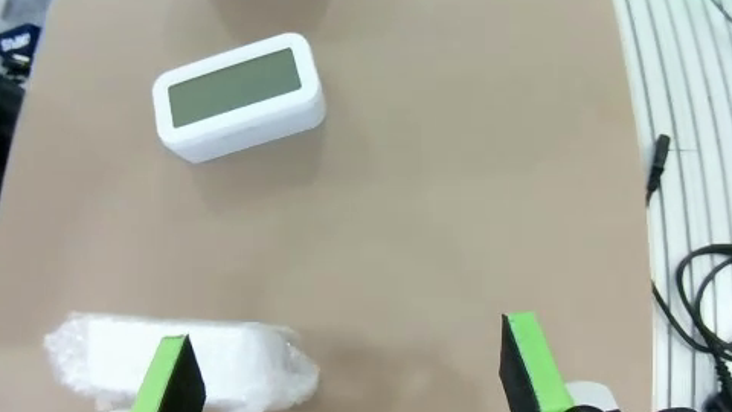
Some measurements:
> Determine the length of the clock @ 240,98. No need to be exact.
around 5 inches
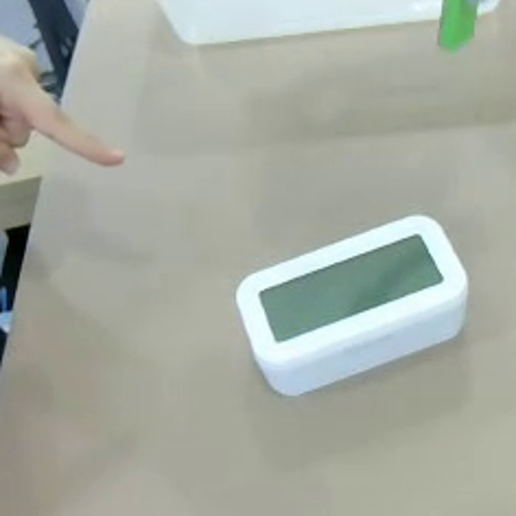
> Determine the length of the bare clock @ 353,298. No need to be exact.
around 5 inches
